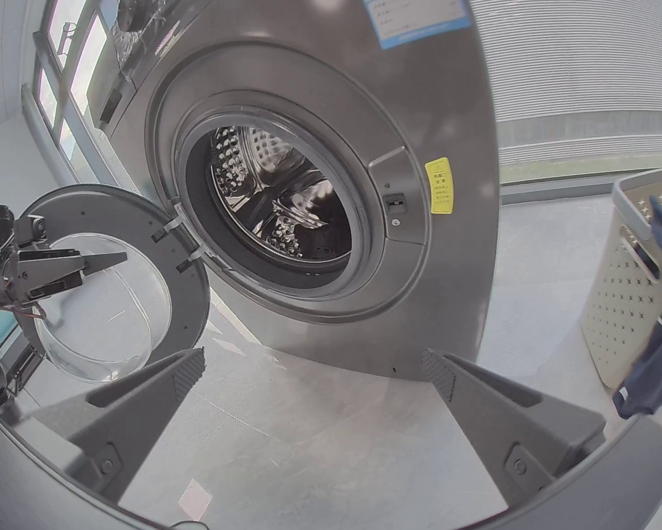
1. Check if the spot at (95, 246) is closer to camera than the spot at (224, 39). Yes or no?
no
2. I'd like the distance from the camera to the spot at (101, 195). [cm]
approximately 27.4 centimetres
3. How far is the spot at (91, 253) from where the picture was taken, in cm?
approximately 27.8 centimetres
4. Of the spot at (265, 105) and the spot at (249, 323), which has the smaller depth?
the spot at (265, 105)
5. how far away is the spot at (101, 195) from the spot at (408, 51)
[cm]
approximately 47.0 centimetres
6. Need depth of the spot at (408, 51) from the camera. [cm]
approximately 12.3 centimetres
